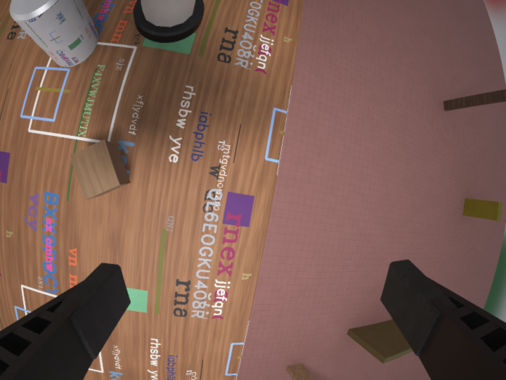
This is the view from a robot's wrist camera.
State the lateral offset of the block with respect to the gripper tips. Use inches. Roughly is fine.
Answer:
left 6 in
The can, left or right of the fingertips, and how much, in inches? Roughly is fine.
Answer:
left 7 in
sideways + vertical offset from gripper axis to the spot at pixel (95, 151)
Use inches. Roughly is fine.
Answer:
left 6 in, up 2 in
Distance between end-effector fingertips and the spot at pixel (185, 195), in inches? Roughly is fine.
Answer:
9 in
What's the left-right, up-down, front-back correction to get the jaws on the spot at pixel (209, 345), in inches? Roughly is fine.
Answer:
left 2 in, down 9 in, forward 7 in
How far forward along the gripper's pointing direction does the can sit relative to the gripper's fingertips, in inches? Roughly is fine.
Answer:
4 in
